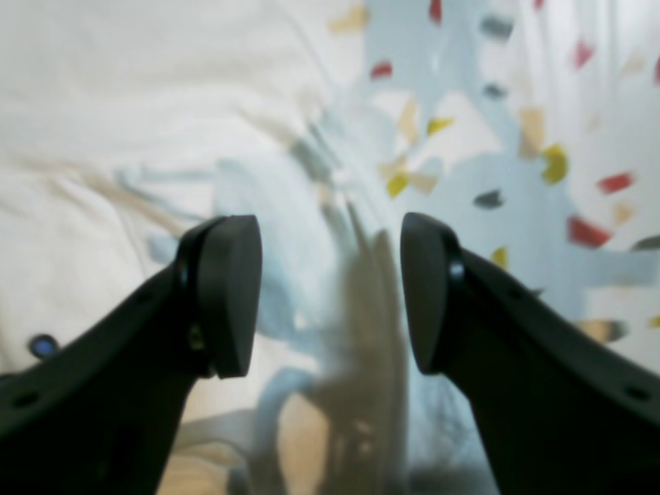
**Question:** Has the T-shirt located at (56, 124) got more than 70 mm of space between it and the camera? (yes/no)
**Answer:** Yes

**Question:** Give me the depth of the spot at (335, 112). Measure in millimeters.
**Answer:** 125 mm from the camera.

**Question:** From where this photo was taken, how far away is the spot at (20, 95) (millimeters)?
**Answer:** I'd estimate 130 mm.

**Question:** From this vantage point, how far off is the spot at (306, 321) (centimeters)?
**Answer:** It's roughly 13.5 cm from the lens.

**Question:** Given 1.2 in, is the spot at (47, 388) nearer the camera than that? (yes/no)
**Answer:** No

